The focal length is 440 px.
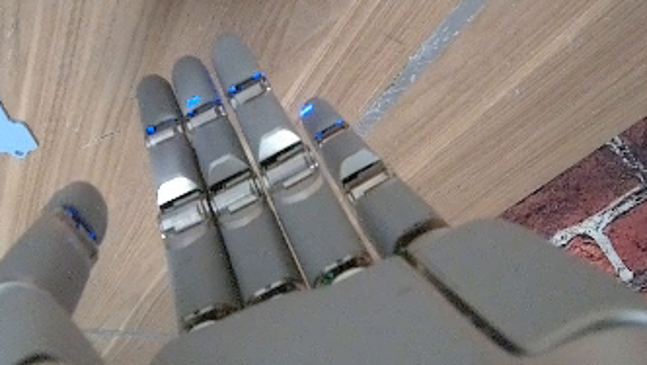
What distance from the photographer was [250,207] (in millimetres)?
106

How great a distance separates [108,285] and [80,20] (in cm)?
34.3

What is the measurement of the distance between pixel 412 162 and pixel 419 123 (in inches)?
2.02

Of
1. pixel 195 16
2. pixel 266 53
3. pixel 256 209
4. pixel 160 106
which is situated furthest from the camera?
pixel 266 53

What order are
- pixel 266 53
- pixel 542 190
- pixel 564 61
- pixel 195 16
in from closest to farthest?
pixel 195 16, pixel 266 53, pixel 564 61, pixel 542 190

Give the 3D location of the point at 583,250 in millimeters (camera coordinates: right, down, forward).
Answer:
(266, 66, 500)

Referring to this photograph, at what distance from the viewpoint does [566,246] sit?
1.683 feet

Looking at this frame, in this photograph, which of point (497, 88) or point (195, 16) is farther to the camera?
point (497, 88)

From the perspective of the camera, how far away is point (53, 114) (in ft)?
0.984

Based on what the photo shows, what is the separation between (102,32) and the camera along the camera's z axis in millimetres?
263

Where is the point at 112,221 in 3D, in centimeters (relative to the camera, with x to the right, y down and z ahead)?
(-21.2, 3.6, 41.0)

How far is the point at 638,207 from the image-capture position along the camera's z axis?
0.470m

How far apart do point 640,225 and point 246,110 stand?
47.4 cm

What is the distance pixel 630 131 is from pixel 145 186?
481mm

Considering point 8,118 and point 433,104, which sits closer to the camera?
point 8,118

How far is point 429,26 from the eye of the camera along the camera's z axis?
1.068 ft

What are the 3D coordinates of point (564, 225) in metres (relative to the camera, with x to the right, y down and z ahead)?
(0.256, 0.043, 0.518)

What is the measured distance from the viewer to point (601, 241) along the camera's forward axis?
0.489 meters

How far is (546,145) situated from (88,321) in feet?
1.931

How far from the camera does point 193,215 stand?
0.106 meters

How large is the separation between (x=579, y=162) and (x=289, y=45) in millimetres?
371

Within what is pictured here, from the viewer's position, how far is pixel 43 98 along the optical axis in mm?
288
